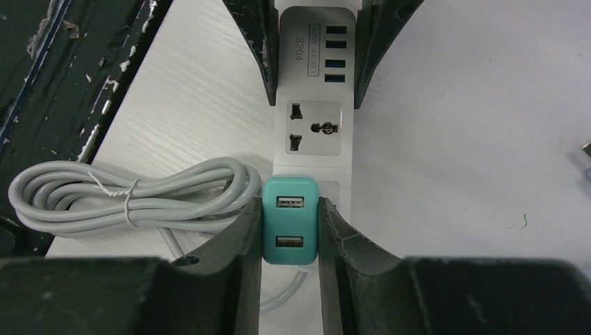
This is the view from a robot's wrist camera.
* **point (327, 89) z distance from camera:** 186 mm
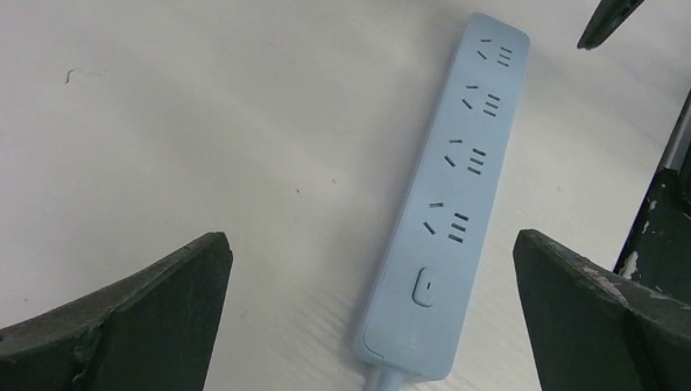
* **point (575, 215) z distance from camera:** 302 mm
